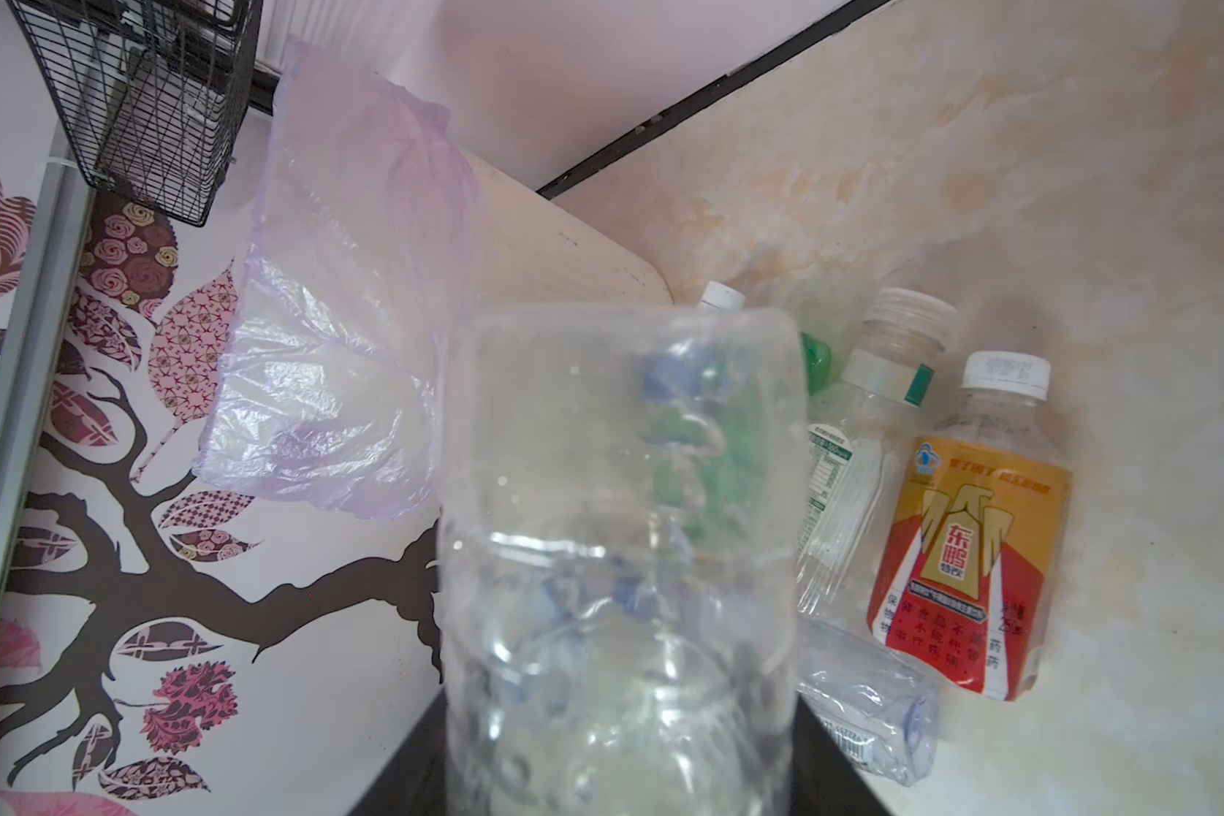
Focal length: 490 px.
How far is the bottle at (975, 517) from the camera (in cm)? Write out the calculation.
Actual span ~ 13.0 cm
Opposite edges: (946, 676), (1006, 352)
Apparent span = sqrt((1006 - 946)**2 + (676 - 352)**2) = 330 px
Distance = focal length * actual span / apparent span = 490 * 13.0 / 330 = 19.3 cm
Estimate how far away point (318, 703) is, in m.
0.606
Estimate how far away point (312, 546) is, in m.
0.604
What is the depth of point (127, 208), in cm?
50.2
